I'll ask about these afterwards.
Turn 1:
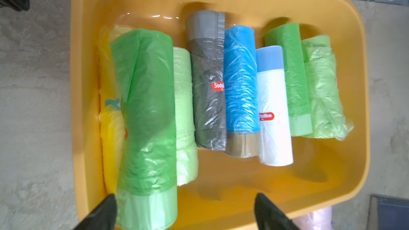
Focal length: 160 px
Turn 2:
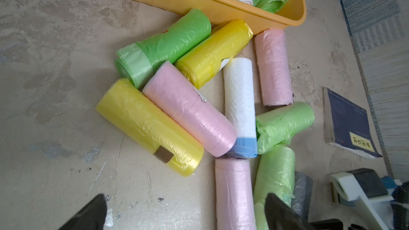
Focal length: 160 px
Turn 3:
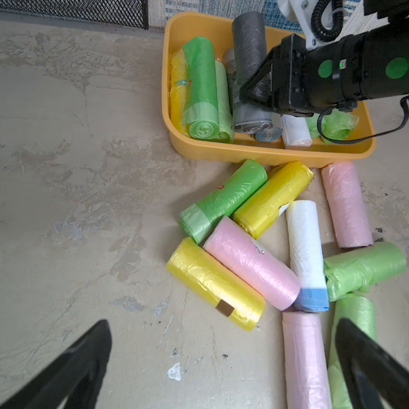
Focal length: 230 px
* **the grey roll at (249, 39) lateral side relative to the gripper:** right
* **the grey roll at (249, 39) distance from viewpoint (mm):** 332
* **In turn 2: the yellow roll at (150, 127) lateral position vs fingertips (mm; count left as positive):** 39
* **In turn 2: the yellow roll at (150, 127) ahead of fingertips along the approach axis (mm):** 84
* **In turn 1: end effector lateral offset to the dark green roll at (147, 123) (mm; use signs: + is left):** 30
